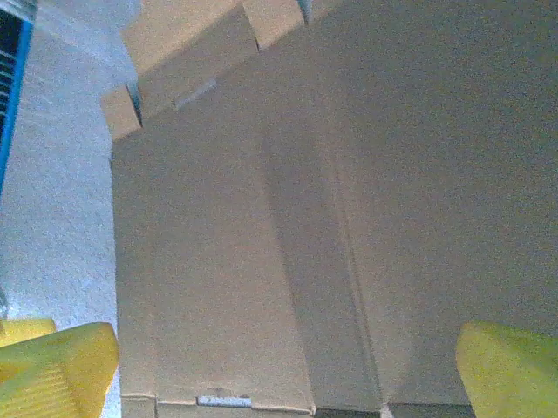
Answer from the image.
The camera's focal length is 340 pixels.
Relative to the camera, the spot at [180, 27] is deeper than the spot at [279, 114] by 8.1 cm.
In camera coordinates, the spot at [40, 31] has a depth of 58.0 cm.
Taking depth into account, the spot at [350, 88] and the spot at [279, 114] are 6.0 cm apart.
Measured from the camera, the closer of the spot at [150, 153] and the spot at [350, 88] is the spot at [350, 88].
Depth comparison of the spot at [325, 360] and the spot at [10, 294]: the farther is the spot at [10, 294].
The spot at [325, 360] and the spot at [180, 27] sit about 34.3 cm from each other.
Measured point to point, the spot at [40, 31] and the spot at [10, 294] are 44.1 cm apart.
